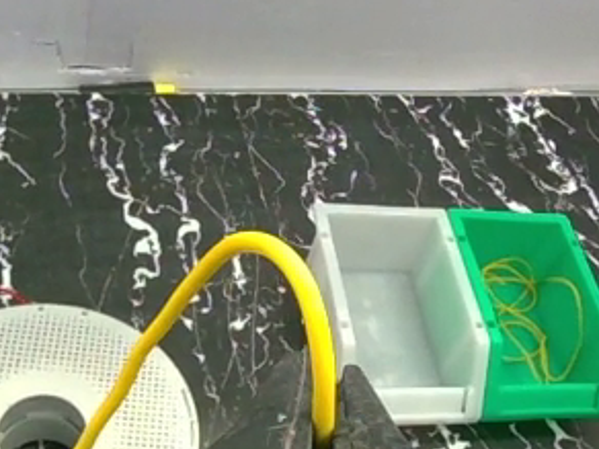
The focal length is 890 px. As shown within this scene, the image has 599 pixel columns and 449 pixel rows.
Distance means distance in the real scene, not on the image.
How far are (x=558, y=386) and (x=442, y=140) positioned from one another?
0.337 metres

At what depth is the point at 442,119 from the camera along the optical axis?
0.981 metres

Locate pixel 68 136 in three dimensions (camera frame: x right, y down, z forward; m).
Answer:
(-0.213, -0.081, 0.836)

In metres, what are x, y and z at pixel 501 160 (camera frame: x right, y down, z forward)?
(0.219, -0.068, 0.957)

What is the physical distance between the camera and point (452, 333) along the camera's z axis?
72.5 cm

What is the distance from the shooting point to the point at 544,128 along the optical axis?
1013mm

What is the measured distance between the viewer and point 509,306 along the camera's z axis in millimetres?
807

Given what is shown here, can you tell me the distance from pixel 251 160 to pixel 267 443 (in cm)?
77.6

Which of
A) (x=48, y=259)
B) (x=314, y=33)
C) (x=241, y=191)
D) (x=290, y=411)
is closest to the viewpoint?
(x=290, y=411)

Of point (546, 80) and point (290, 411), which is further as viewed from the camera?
point (546, 80)

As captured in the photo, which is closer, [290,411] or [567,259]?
[290,411]

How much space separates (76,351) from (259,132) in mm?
359

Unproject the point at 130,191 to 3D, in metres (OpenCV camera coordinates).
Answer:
(-0.151, -0.029, 0.805)

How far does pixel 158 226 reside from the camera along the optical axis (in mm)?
788

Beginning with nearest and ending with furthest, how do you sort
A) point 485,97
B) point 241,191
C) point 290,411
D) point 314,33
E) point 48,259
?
point 290,411 → point 48,259 → point 241,191 → point 314,33 → point 485,97

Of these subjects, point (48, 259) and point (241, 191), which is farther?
point (241, 191)

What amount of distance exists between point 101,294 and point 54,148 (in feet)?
0.558

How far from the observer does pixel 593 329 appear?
2.410ft

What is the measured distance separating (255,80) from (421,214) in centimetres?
28.0

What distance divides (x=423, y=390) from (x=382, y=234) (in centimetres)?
15.2

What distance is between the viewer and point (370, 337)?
754 millimetres

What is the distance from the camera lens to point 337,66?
38.28 inches

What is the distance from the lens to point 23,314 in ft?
2.022
